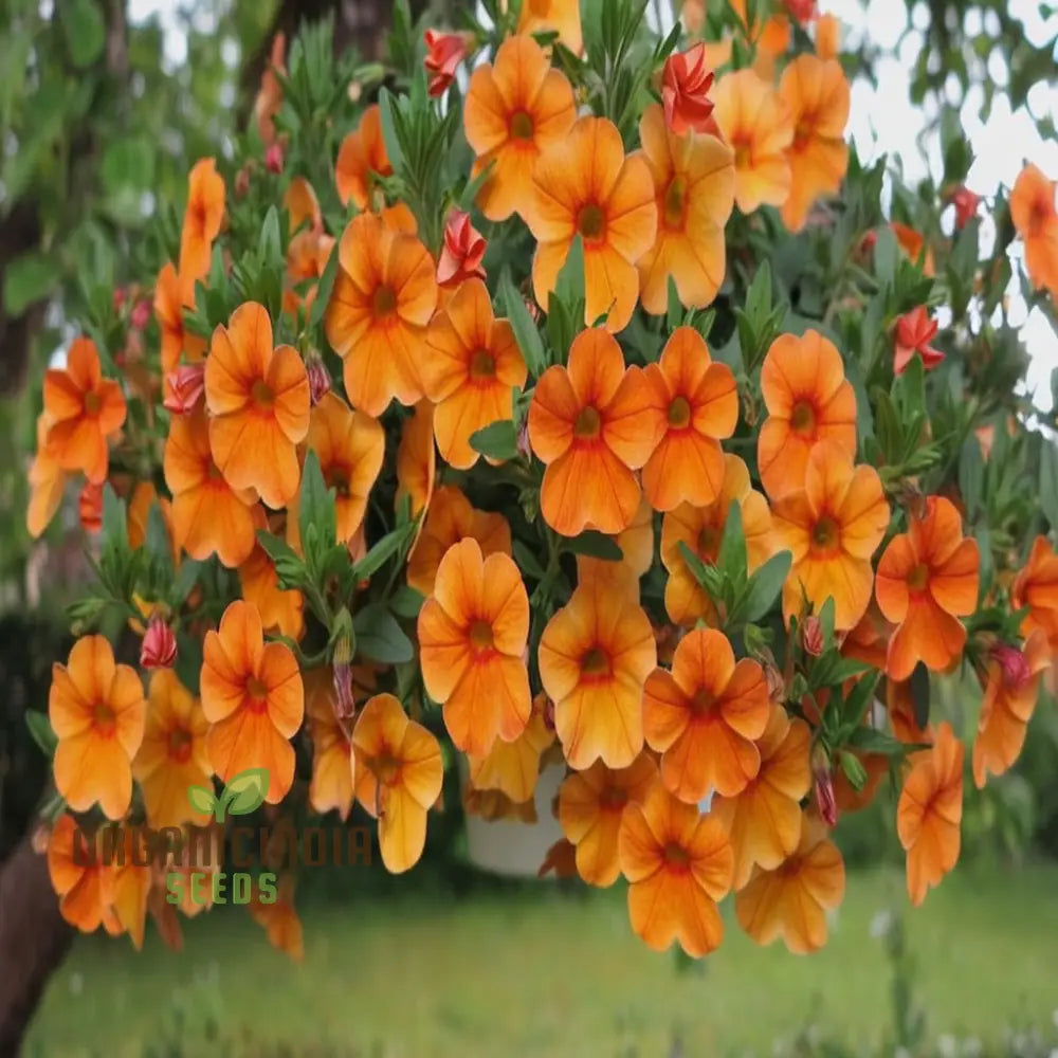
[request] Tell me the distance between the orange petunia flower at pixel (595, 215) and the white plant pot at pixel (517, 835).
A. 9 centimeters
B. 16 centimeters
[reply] B
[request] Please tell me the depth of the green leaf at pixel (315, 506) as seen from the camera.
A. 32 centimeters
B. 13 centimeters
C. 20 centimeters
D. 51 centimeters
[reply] A
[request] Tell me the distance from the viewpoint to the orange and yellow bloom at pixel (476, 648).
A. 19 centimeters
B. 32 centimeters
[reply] B
